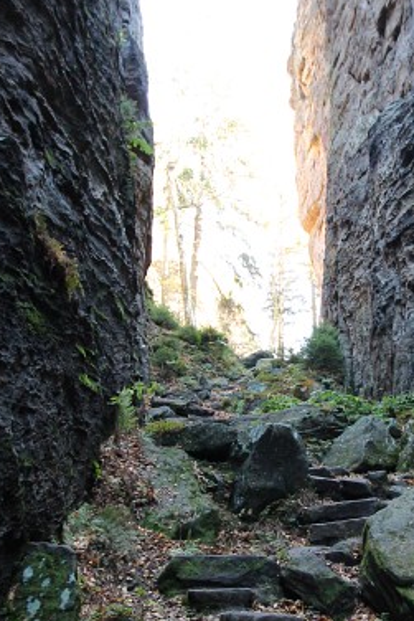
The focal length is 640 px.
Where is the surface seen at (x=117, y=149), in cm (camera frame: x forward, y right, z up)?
(1024, -128, 236)

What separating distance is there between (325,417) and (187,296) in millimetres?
14644

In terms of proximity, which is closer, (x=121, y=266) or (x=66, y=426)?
(x=66, y=426)

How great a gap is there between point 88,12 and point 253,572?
7447 millimetres

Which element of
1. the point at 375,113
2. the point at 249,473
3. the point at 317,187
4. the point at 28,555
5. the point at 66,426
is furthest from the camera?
the point at 317,187

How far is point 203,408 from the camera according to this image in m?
12.4

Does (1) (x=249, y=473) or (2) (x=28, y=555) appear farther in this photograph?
(1) (x=249, y=473)

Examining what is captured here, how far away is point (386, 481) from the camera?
8.53m

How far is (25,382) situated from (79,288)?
1.73 metres

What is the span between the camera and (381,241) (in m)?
14.4

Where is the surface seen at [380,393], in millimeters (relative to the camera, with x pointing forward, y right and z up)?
(13458, 3822, -1866)

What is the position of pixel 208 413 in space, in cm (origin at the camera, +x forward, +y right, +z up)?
(1228, 8, -206)

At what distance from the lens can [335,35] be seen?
19883 millimetres

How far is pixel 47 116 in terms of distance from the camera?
25.1 ft

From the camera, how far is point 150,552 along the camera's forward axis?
6.87 m

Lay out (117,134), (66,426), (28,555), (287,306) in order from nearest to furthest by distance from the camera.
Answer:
(28,555), (66,426), (117,134), (287,306)

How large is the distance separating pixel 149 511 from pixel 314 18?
22.5 meters

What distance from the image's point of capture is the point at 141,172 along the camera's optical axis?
502 inches

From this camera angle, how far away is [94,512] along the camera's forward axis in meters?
6.95

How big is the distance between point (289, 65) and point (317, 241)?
7652mm

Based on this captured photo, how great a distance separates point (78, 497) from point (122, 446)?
5.46 feet

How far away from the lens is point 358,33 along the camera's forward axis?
57.8ft

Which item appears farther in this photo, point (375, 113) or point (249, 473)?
point (375, 113)
